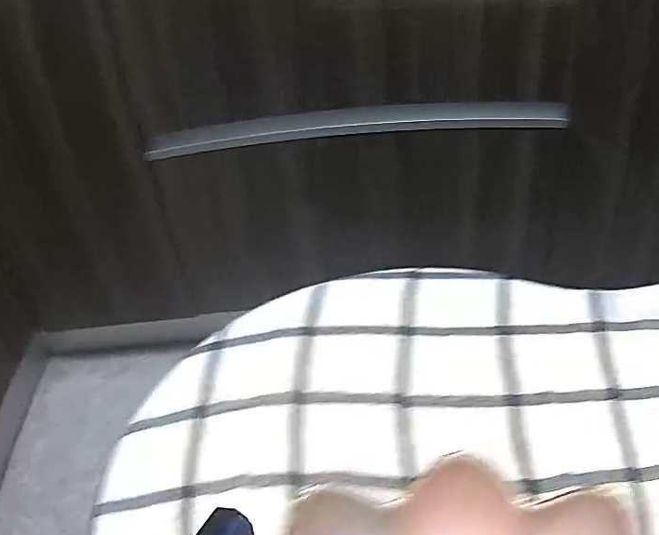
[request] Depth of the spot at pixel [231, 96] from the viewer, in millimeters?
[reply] Estimated at 743 mm.
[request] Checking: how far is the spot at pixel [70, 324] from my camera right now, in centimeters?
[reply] It's about 103.8 cm away.
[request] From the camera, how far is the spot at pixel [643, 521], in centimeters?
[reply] 22.8 cm, roughly.
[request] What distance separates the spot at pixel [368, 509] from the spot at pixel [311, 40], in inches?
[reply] I get 24.1 in.
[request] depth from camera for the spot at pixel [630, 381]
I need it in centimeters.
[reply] Around 29.5 cm.
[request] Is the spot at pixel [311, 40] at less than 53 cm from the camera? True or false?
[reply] False.
